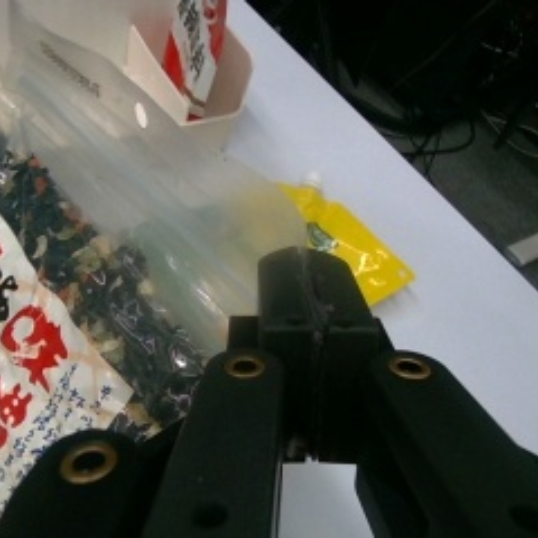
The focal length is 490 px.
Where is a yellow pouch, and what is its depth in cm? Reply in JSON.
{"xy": [339, 234], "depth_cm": 42.2}
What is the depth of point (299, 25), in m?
1.54
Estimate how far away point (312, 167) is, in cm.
49.0
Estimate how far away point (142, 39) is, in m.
0.44
